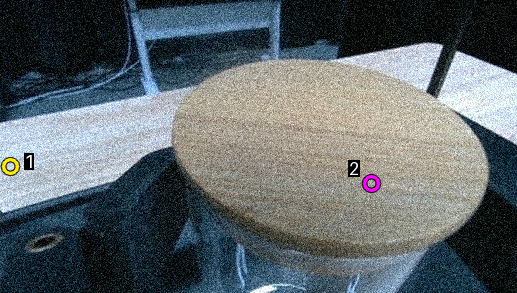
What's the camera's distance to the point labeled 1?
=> 27 centimetres
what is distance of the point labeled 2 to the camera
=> 5 centimetres
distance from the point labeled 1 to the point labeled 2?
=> 31 centimetres
